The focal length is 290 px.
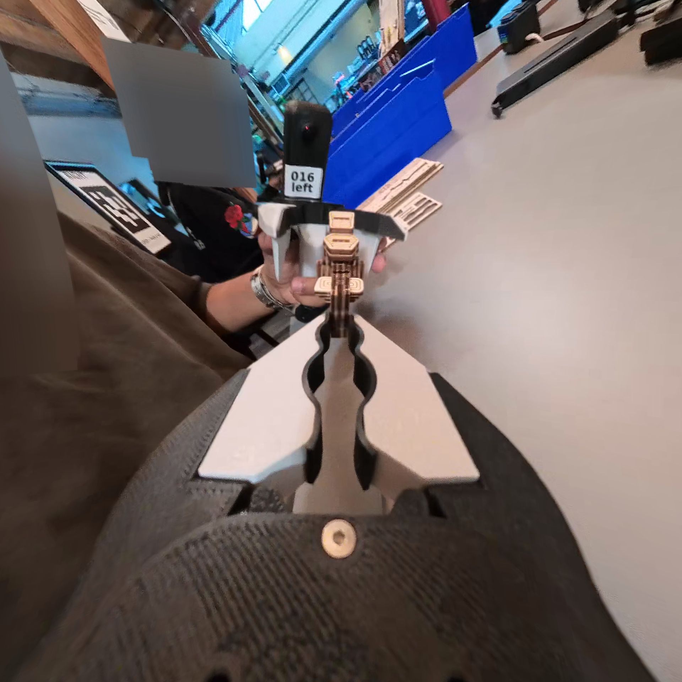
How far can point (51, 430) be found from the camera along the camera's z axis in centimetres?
19.9

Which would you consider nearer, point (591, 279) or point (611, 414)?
point (611, 414)

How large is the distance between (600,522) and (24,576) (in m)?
0.287

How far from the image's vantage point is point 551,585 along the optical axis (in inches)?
1.88

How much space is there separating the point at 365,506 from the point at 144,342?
260mm

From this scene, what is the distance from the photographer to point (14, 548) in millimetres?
161

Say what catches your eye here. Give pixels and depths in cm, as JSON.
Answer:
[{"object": "grey table", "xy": [535, 258], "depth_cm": 21.3}]

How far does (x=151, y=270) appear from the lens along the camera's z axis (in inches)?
14.80

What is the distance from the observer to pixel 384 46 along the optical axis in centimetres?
106.2

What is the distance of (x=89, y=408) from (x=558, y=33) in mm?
838

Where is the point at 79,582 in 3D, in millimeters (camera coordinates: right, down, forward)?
(-156, 144, 171)

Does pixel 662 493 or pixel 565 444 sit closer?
pixel 662 493

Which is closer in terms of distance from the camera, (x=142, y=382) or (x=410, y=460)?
(x=410, y=460)

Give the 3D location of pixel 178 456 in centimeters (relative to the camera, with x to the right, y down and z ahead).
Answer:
(-3.8, 2.7, 6.8)

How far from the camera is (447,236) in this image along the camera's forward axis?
12.11 inches

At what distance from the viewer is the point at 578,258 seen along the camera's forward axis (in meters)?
0.190

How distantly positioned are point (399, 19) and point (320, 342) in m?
1.298

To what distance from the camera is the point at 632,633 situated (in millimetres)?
92
